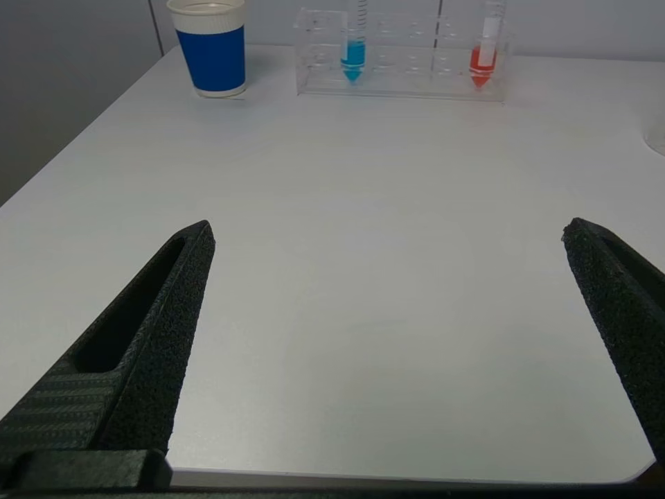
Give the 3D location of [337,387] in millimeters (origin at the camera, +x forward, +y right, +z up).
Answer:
(240, 3, -74)

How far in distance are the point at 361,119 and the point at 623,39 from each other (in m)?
0.45

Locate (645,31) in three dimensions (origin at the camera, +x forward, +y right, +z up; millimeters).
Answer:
(603, 446, 311)

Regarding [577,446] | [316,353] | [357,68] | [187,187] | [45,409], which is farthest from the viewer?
[357,68]

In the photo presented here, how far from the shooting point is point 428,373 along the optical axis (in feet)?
0.80

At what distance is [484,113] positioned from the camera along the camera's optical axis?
48.5 centimetres

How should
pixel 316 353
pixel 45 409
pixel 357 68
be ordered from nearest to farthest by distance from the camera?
pixel 45 409 → pixel 316 353 → pixel 357 68

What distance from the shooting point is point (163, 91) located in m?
0.53

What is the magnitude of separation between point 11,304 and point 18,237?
2.76 inches

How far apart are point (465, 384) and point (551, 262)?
125 mm

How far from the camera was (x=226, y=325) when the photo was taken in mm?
272

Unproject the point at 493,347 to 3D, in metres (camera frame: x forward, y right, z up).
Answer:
(0.255, 0.094, -0.057)

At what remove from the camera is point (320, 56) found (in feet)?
1.74

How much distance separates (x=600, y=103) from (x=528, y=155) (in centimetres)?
18.0

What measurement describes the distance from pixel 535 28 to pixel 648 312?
66.4 centimetres

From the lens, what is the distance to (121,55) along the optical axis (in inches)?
27.91

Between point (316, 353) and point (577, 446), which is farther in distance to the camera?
point (316, 353)

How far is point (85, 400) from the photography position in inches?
2.72

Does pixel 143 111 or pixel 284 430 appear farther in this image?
pixel 143 111

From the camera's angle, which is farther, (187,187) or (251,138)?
(251,138)

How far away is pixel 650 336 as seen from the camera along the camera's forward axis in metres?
0.08

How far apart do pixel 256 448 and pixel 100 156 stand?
1.061 ft

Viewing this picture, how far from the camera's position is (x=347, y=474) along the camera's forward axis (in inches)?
8.12
